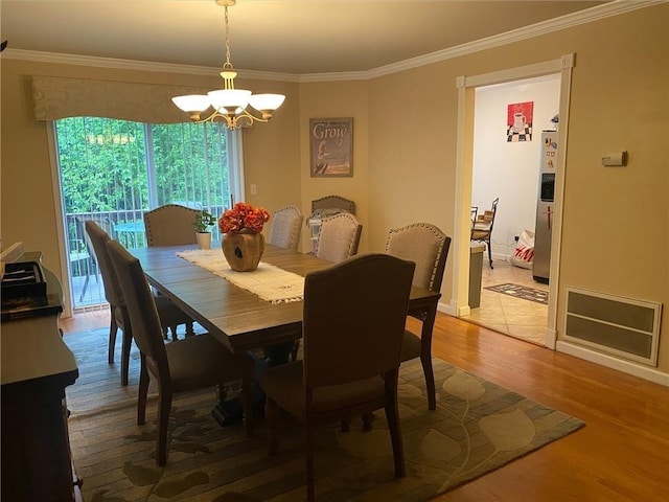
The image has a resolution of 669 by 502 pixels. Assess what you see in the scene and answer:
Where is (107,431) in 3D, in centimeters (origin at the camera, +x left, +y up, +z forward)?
(119, -94, 262)

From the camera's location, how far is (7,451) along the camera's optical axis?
1091mm

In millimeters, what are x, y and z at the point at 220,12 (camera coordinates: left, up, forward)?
(717, 1497, 3137)

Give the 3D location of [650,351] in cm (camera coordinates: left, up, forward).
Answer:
(-201, -64, 318)

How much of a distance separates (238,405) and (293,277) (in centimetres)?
76

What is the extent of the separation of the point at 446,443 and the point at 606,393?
121 centimetres

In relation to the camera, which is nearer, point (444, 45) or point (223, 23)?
point (223, 23)

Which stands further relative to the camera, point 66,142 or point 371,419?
point 66,142

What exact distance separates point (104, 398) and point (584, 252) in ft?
10.8

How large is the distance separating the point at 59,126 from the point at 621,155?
4467 mm

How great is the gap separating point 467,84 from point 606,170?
4.71ft

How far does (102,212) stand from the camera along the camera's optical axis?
4.75m

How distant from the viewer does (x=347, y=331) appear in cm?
193

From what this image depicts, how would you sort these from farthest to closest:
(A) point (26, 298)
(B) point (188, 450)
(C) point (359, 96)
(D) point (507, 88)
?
(D) point (507, 88)
(C) point (359, 96)
(B) point (188, 450)
(A) point (26, 298)

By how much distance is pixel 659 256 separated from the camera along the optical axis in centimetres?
309

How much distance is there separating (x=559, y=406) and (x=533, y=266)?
3341mm

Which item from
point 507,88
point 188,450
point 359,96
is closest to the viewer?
point 188,450

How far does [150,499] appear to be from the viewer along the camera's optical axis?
81.6 inches

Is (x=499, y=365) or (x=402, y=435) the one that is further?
(x=499, y=365)

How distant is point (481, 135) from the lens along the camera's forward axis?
7.29 meters

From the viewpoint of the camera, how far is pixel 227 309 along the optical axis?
2.24 m

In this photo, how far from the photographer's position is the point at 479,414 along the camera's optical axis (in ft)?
9.11

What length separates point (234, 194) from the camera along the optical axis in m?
5.31
